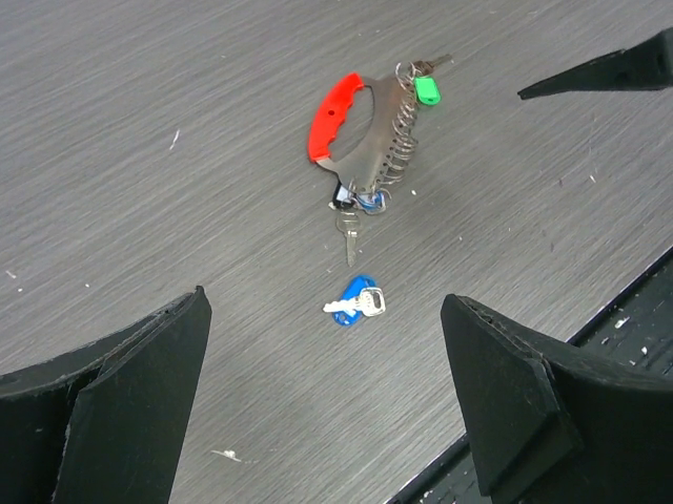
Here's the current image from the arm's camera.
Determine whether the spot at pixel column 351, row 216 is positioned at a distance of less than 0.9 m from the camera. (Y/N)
Y

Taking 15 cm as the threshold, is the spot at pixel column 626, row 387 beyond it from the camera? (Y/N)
N

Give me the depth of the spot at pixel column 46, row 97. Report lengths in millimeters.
about 413 mm

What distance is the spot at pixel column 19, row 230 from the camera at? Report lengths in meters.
about 0.365 m

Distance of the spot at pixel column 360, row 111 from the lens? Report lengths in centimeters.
about 42.5 cm

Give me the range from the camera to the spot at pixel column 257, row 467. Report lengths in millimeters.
about 313 mm

